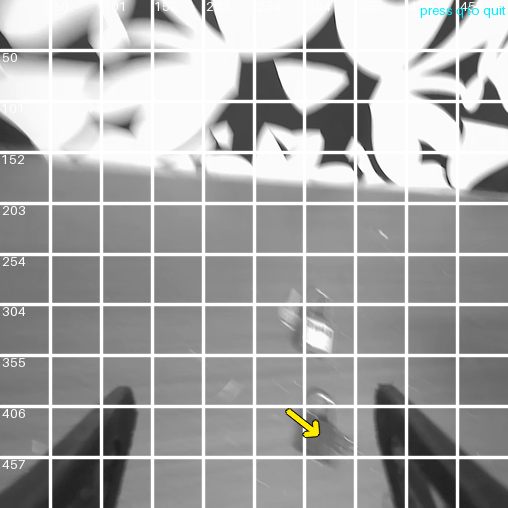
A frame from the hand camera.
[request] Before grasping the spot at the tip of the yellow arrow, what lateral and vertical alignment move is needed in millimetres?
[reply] right by 73 mm, down by 224 mm
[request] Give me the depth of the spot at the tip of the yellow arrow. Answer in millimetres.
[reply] 309 mm
